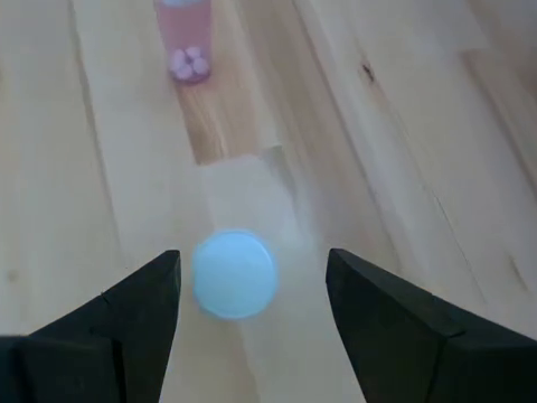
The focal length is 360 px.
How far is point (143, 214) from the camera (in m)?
0.169
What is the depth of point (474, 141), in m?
0.178
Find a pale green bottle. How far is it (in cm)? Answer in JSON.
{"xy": [235, 272], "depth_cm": 10.1}
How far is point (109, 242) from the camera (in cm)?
16.5
